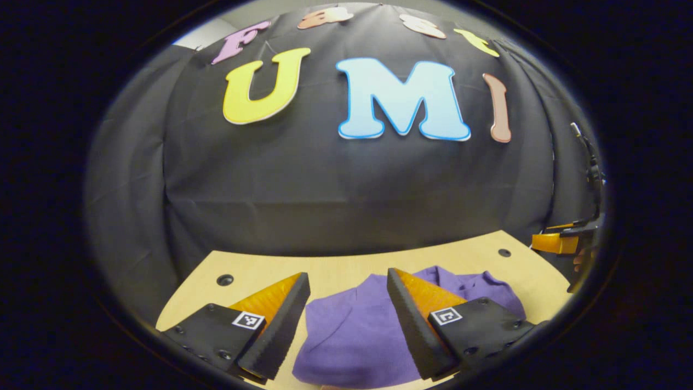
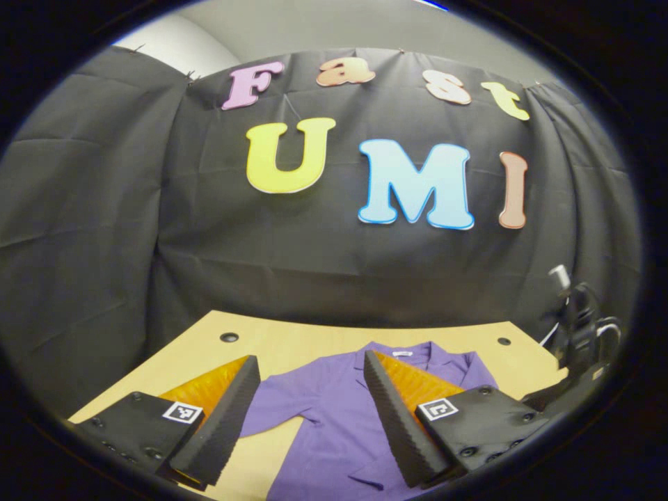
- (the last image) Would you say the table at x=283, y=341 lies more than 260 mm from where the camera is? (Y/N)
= Y.
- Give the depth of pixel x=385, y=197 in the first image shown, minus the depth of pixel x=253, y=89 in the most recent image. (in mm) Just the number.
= -292
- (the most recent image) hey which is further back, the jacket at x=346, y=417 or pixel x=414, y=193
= pixel x=414, y=193
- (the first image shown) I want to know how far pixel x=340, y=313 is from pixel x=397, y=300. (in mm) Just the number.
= 264
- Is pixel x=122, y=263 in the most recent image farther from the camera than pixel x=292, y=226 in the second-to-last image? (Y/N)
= Y.
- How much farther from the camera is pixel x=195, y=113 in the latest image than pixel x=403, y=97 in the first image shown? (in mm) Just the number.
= 409
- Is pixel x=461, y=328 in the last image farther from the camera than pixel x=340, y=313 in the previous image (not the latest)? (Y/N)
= Y.
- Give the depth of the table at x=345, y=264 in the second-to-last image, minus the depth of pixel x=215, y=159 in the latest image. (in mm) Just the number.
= -336
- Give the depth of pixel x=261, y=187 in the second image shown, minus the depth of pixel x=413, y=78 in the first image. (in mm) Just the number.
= 372
